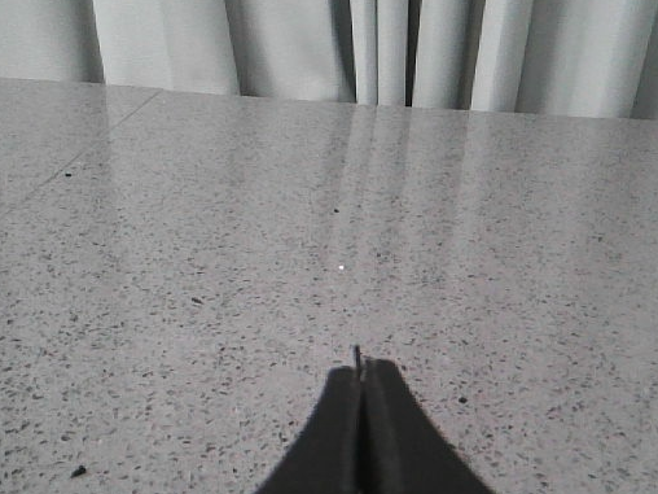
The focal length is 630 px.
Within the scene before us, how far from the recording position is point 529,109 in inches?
25.26

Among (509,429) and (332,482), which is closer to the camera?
(332,482)

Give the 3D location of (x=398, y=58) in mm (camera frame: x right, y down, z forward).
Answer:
(68, -185, 620)

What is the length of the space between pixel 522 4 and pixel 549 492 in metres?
0.506

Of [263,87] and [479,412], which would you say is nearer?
[479,412]

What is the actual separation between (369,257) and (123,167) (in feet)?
0.649

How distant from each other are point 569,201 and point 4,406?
338 mm

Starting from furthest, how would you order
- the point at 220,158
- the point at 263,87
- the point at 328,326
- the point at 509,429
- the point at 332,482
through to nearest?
the point at 263,87 > the point at 220,158 > the point at 328,326 > the point at 509,429 > the point at 332,482

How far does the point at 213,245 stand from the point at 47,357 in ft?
0.351

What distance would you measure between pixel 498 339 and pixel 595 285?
7.7 cm

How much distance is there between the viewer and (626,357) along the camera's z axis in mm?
263

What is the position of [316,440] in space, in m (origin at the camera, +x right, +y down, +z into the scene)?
(-0.002, 0.026, 0.087)

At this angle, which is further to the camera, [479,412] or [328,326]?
[328,326]

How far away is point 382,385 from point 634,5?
1.961 ft

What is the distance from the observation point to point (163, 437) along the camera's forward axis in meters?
0.217

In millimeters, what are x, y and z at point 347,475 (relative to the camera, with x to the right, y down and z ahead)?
(2, 28, 78)

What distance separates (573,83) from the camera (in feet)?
2.021

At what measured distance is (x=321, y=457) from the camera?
0.083 meters

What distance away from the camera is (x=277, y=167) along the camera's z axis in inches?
17.72

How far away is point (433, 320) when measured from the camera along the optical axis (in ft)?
0.927

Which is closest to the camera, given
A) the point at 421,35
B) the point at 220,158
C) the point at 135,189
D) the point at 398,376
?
the point at 398,376

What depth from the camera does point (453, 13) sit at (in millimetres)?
593

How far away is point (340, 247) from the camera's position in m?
0.342
